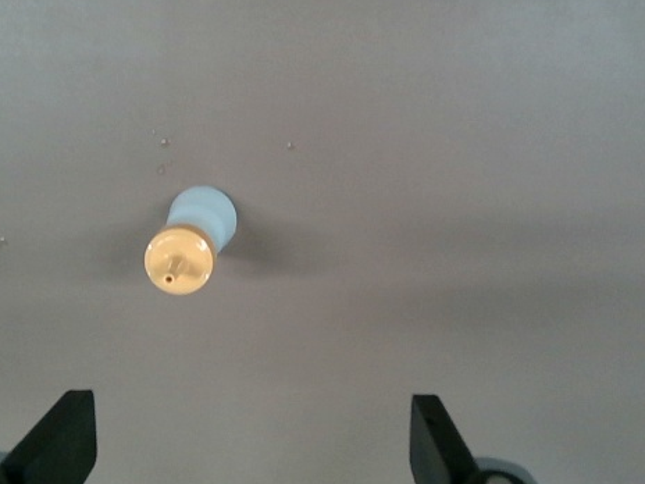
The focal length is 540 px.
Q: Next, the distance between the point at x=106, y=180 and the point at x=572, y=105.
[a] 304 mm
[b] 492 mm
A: [b]
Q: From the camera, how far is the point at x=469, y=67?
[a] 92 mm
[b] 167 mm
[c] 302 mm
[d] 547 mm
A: [d]
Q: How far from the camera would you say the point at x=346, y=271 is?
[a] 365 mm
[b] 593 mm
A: [b]
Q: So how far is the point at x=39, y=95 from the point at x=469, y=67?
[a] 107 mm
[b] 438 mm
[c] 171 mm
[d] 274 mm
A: [b]
